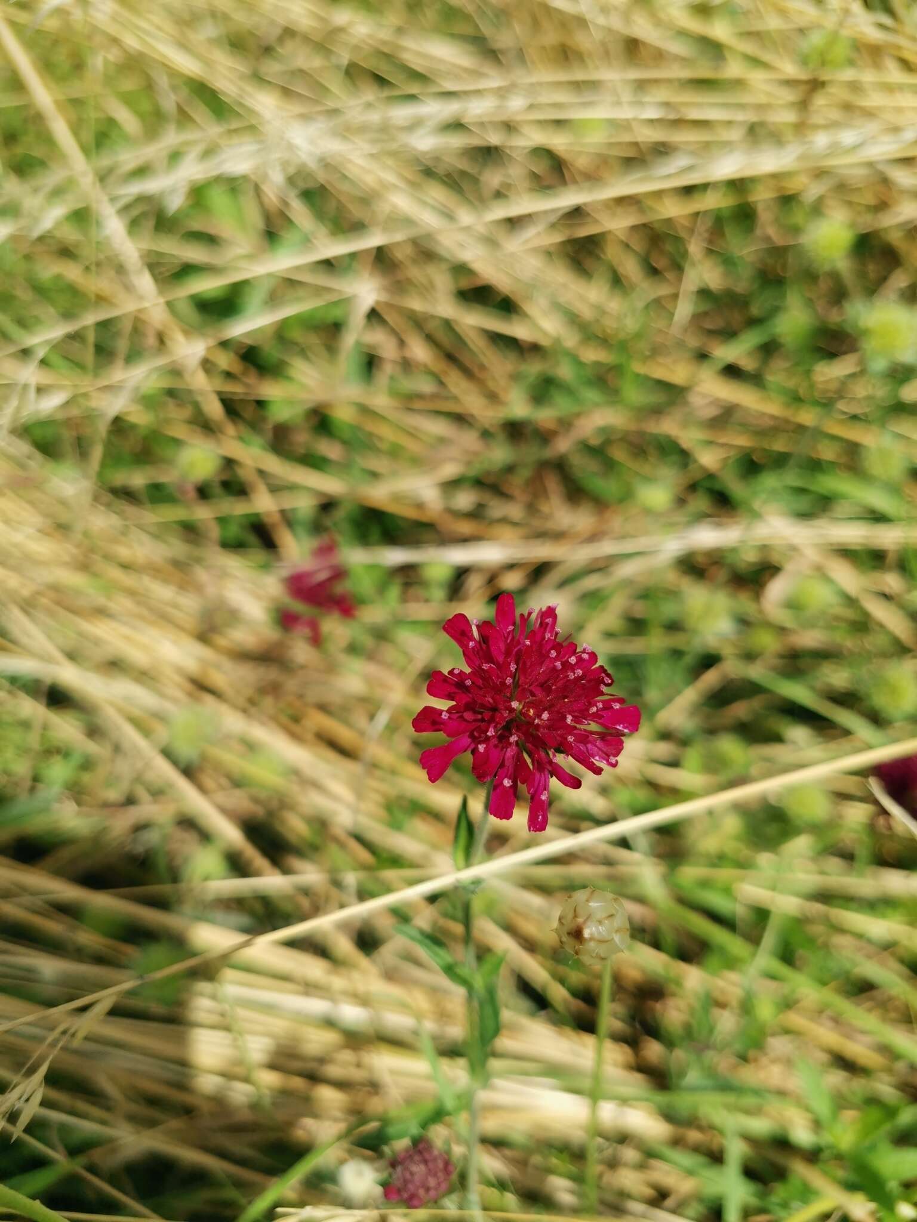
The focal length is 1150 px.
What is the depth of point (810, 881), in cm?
22.0
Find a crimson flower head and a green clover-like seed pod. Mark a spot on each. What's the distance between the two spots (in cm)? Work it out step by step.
Crimson flower head: at (522, 709), depth ≈ 15.7 cm
Green clover-like seed pod: at (593, 926), depth ≈ 15.4 cm
Offset in the image plane ≈ 3.1 cm
Depth offset = 15.7 - 15.4 = 0.3 cm
Total distance = √(offset in the image plane² + depth offset²) = √(3.1² + 0.3²) = 3.1 cm
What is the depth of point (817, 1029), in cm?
21.8
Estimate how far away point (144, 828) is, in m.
0.24
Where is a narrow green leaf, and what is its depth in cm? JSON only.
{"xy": [402, 1126], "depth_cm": 17.3}
